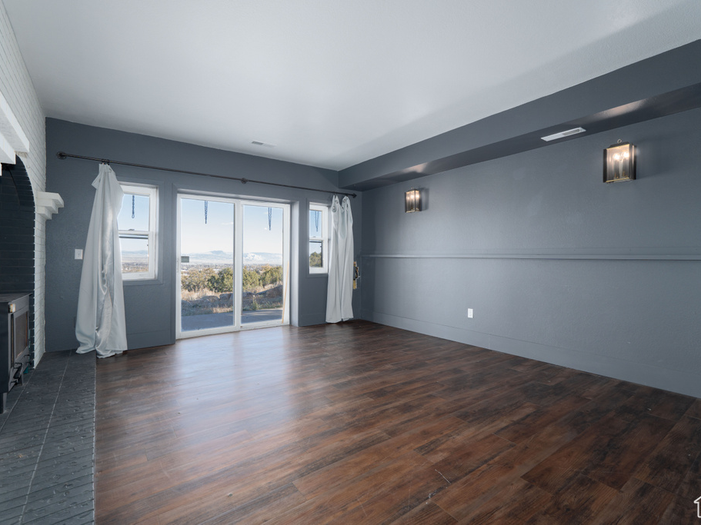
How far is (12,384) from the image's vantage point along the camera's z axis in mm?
2499

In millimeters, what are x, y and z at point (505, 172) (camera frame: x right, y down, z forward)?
(1904, -1114, 4412)

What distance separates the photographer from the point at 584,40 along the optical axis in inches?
101

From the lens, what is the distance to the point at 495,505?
1.68 metres

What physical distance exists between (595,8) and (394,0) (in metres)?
1.26

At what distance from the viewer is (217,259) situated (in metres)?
5.12

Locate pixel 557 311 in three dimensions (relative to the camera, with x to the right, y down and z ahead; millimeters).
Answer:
(2268, 542, 3950)

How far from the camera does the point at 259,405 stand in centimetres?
270

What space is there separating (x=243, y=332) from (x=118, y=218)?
227 centimetres

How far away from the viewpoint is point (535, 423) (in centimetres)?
253

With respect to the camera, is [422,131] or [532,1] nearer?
[532,1]

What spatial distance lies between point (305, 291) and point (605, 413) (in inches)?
164

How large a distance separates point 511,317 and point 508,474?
8.90 feet

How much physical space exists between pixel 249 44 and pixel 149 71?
1010 mm

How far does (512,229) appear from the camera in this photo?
14.3 ft

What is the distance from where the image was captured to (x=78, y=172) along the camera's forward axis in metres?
3.92

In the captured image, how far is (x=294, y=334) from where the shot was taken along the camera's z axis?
16.9 ft

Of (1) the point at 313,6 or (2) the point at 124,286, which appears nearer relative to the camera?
(1) the point at 313,6

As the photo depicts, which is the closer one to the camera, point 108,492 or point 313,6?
point 108,492

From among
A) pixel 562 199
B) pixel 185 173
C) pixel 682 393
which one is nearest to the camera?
pixel 682 393

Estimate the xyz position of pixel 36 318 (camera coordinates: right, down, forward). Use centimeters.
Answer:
(-308, 55, 327)

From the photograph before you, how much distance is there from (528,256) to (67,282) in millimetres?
5332

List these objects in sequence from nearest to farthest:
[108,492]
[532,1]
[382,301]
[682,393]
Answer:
[108,492]
[532,1]
[682,393]
[382,301]
